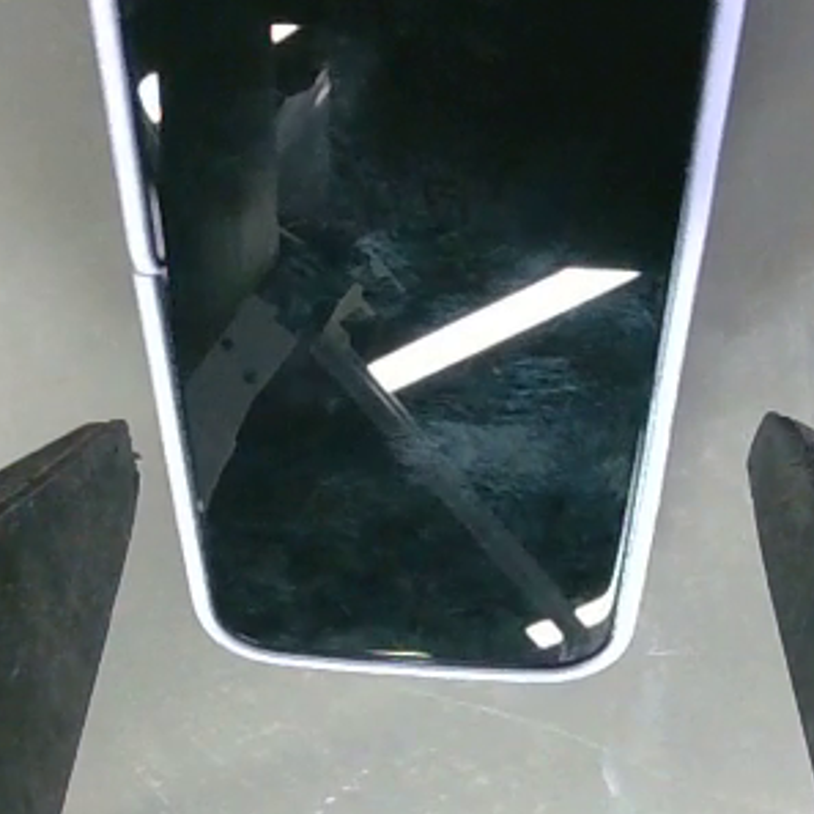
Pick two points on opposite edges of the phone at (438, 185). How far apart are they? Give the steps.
True span ≈ 7.7 cm
Edges: (119, 179), (713, 192)
Span in the image = sqrt((713 - 119)^2 + (192 - 179)^2) = 594 px
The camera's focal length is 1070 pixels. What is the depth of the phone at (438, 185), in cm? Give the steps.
Depth = focal length * true span / span in the image = 1070 * 7.7 / 594 = 13.9 cm
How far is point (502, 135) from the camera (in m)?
0.133
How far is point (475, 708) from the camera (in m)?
0.215
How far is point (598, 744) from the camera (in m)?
0.219
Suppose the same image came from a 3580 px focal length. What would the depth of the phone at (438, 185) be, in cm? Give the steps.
Depth = focal length * true span / span in the image = 3580 * 7.7 / 594 = 46.4 cm
